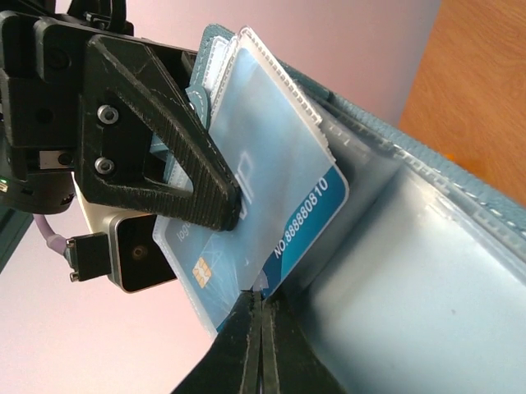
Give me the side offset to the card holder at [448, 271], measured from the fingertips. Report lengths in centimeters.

right: 4.0 centimeters

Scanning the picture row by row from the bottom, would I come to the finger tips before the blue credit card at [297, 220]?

yes

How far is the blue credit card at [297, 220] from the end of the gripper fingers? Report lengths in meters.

0.032 meters

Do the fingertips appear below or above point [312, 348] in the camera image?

above

